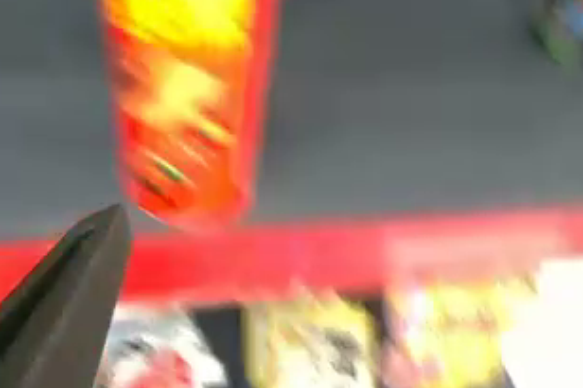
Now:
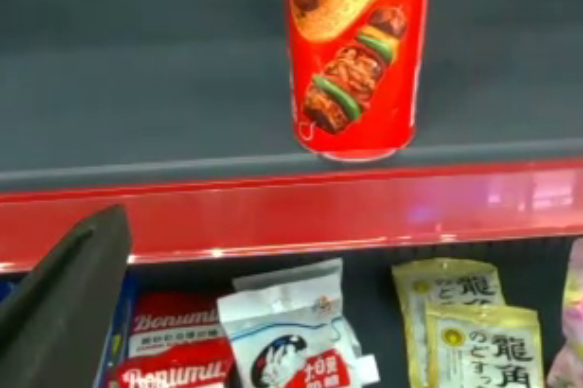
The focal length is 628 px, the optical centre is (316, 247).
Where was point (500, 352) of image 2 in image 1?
[330, 346]
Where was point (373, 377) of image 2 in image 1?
[216, 376]
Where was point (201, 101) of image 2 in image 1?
[35, 147]
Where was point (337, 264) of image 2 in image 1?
hidden
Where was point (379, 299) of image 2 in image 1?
hidden
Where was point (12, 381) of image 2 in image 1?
on the gripper
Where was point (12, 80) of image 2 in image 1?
out of view
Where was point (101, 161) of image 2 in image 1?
out of view
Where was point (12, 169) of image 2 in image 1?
out of view
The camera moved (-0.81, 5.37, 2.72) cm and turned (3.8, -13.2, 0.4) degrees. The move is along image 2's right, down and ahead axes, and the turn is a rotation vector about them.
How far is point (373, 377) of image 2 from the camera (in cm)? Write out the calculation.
In image 1: (216, 376)
Lens distortion: small
Corrected for the turn = (216, 376) rotated by (-3.8, 13.2, -0.4) degrees = (362, 419)
Parallax in y = 419 - 377 = 42 px
Pixels from centre = 419 - 247 = 172 px
Depth = (focal length × move down - pixels from centre × move ahead) / parallax = (628 × 5.37 - 172 × 2.72) / 42 = (3372.36 - 467.84) / 42 = 2904.52 / 42 = 69.2 cm
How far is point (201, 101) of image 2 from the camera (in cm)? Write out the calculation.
In image 1: (35, 147)
Lens distortion: small
Corrected for the turn = (35, 147) rotated by (-3.8, 13.2, -0.4) degrees = (196, 196)
Parallax in y = 196 - 101 = 95 px
Pixels from centre = 196 - 247 = -51 px
Depth = (focal length × move down - pixels from centre × move ahead) / parallax = (628 × 5.37 - (-51) × 2.72) / 95 = (3372.36 - (-138.72)) / 95 = 3511.08 / 95 = 37.0 cm
